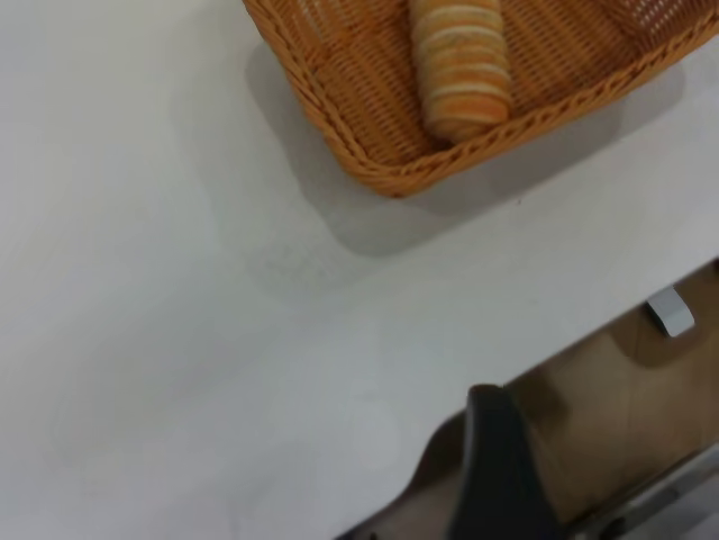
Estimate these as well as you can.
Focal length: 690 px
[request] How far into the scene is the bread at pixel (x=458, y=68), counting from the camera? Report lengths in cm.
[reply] The bread at pixel (x=458, y=68) sits about 45.6 cm away.
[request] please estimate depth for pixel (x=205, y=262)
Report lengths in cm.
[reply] Close to 45.9 cm.
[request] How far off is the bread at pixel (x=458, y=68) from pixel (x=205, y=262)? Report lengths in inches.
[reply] It's about 8.3 in.
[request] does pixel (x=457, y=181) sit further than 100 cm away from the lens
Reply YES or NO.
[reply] NO
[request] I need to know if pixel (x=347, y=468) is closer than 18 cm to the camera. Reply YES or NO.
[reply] NO
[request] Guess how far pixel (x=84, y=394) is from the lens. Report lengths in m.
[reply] 0.425 m, roughly.
